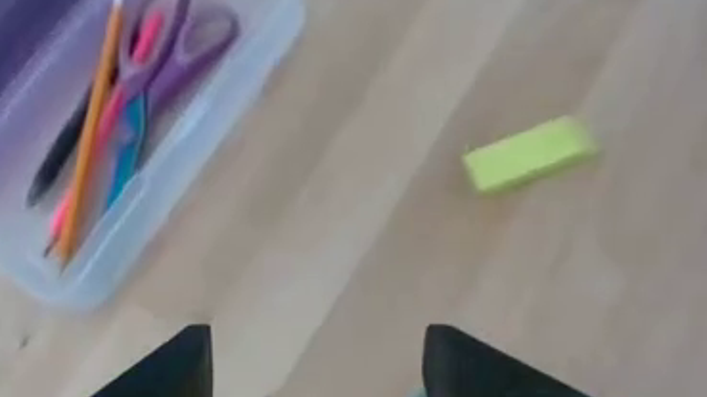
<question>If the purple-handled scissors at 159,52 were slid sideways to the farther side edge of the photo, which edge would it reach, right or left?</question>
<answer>right</answer>
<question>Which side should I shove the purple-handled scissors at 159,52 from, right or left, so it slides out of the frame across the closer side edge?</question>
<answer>right</answer>
